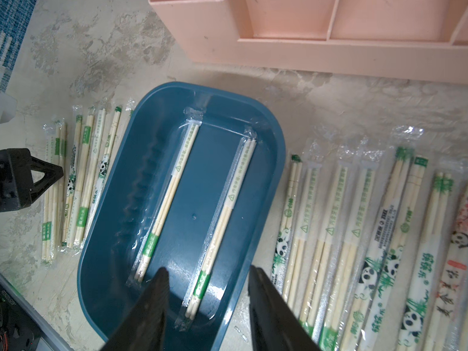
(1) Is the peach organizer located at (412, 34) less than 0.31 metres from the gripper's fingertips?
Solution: Yes.
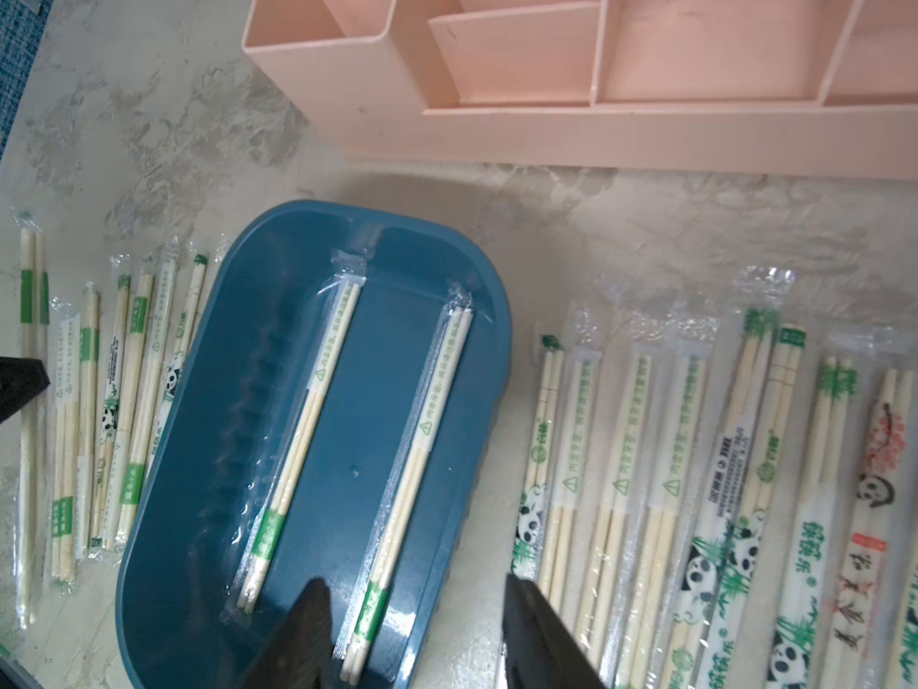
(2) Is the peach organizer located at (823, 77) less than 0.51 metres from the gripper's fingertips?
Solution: Yes.
